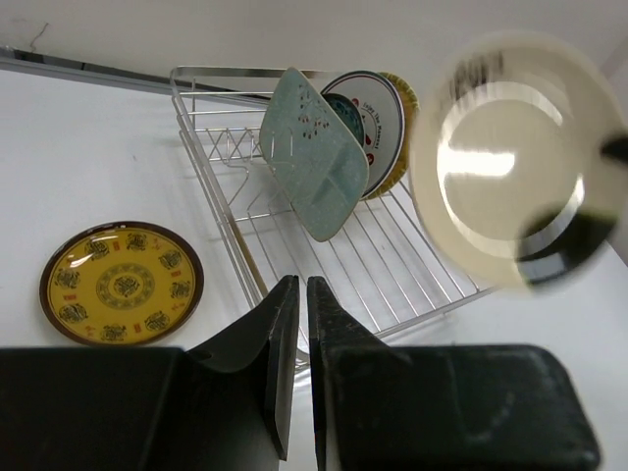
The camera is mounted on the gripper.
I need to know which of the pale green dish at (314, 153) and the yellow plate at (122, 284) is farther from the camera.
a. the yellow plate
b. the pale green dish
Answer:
b
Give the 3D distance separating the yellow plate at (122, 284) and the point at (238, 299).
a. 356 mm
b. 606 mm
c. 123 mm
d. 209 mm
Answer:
c
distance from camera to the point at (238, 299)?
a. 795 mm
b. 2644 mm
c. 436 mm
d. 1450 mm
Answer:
c
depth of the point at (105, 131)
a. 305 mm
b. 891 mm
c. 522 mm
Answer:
c
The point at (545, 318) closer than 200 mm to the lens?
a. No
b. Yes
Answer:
a
